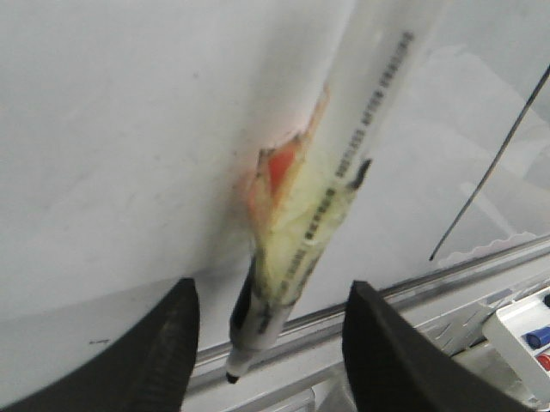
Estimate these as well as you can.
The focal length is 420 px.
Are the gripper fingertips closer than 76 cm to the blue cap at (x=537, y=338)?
yes

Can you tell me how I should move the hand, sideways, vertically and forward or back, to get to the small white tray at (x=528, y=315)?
right: 27.2 cm, then down: 21.3 cm, then forward: 27.8 cm

